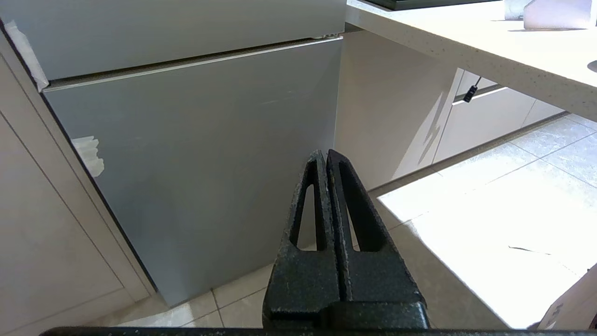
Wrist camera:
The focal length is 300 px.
The point at (71, 283) nearer to the lens than the point at (23, 241)?

No

Work out how far the point at (43, 266) is from the camera's viewpoint.

Depth: 0.782 metres.

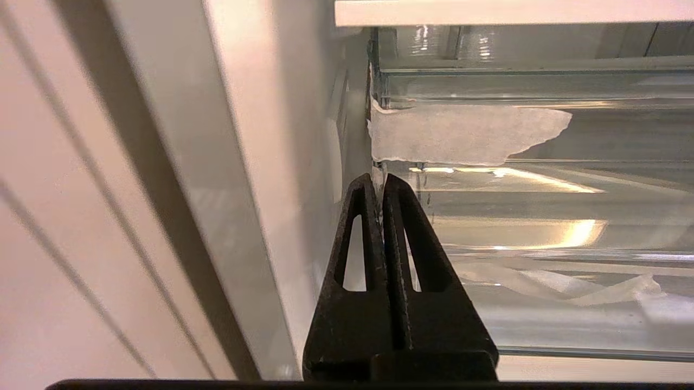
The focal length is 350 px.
Work out how far the point at (57, 199) is from the camera's viewpoint.

Depth: 0.169 metres.

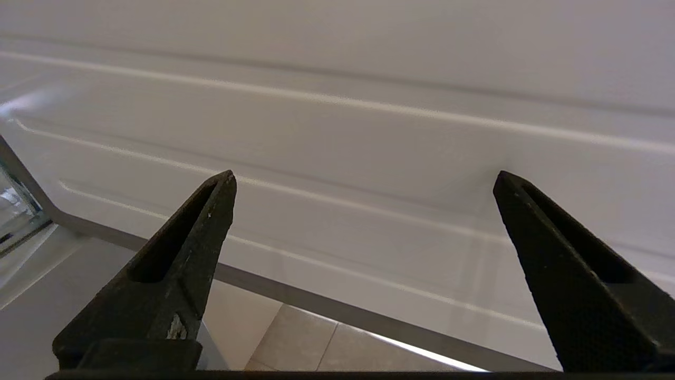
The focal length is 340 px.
Work out how far the point at (80, 108) is from the camera's viewpoint.

Depth: 0.200 metres.

